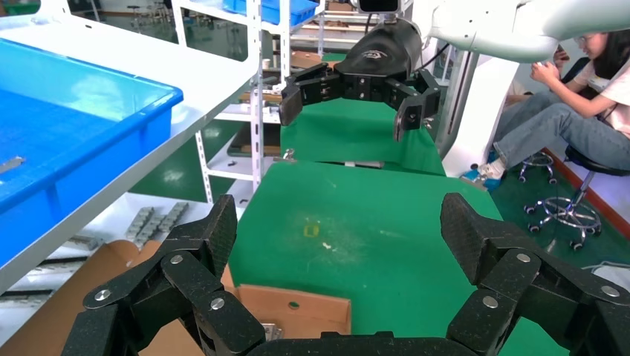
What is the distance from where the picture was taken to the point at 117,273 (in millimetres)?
484

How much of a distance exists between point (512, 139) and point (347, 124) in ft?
3.332

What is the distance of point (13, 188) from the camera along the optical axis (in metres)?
0.233

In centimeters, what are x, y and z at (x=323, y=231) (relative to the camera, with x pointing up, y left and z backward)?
(-10.8, -1.6, -69.9)

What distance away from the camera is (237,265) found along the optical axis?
0.609 meters

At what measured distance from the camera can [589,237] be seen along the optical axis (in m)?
2.046

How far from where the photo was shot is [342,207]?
774 millimetres

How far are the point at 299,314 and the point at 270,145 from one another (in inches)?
51.66

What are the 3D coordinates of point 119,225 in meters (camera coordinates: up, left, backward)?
(-0.110, 0.498, -0.812)

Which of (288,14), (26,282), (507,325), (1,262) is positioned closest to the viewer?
(507,325)

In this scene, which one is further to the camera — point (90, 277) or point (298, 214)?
point (298, 214)

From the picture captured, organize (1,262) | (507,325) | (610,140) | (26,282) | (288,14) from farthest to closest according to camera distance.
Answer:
(610,140)
(288,14)
(26,282)
(1,262)
(507,325)

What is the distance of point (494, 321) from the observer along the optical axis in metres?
0.076

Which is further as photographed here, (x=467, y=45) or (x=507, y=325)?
(x=467, y=45)

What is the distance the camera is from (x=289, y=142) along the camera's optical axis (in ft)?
4.642

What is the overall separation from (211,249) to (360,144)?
4.262 ft

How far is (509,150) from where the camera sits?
5.747 feet

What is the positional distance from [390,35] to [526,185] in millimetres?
2645

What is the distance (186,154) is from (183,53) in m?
1.902

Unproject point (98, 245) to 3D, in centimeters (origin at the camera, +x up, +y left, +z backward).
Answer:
(-15.0, 50.7, -74.8)

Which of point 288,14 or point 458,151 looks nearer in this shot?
point 288,14

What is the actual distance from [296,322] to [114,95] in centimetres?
41.9

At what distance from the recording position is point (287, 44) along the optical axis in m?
1.287
